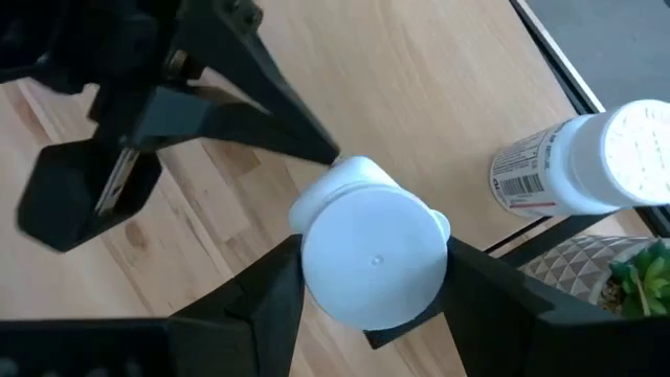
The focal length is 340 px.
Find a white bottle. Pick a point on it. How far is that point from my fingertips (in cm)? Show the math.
Where the fingertips would meet: pixel (374, 248), depth ≈ 10.9 cm
White bottle: pixel (592, 169), depth ≈ 14.0 cm
Ahead = object depth − fingertip depth = 14.0 − 10.9 = 3.1 cm
Right of the fingertips ≈ 9.4 cm
Down from the fingertips ≈ -2.8 cm
Distance = √(ahead² + right² + down²) = √(3.1² + 9.4² + (-2.8)²) = 10.3 cm
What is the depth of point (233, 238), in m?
0.362
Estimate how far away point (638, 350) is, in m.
0.040
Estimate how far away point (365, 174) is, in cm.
10.3
